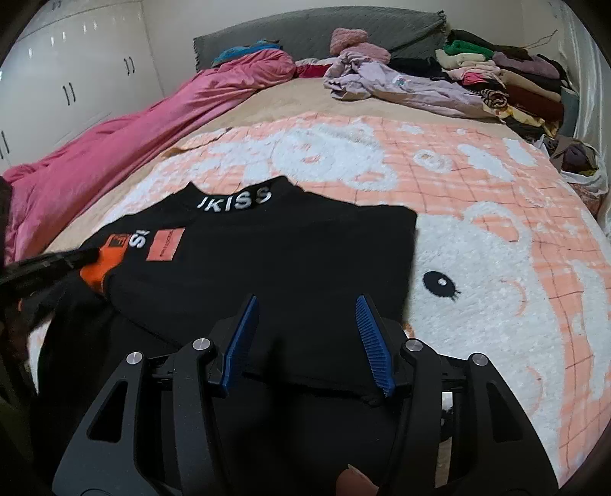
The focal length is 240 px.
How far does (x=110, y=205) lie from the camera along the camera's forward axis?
378mm

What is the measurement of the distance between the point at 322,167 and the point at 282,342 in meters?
0.25

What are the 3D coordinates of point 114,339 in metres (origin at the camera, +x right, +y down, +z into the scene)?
(-0.181, 0.091, 0.155)

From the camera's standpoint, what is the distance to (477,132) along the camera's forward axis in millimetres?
407

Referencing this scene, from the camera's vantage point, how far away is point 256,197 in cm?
25.7

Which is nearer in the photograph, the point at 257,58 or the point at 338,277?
the point at 338,277

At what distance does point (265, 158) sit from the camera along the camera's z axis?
37.2 cm

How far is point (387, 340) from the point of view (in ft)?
0.26

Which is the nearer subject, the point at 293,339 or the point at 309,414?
the point at 309,414

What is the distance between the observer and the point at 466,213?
0.735ft

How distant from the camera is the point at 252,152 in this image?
1.320 ft

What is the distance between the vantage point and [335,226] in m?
0.21

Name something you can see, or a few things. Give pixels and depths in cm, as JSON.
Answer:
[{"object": "black shirt", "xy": [267, 252], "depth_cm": 20.4}, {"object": "pink-and-white blanket", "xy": [477, 237], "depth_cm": 19.8}]

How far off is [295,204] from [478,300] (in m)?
0.20

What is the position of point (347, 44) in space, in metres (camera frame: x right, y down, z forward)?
(0.284, -1.336, 1.146)

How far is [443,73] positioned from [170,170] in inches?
64.62

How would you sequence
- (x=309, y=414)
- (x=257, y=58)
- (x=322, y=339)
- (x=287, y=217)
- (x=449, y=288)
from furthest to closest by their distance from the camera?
1. (x=257, y=58)
2. (x=287, y=217)
3. (x=449, y=288)
4. (x=322, y=339)
5. (x=309, y=414)

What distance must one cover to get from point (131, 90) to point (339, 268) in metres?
2.88
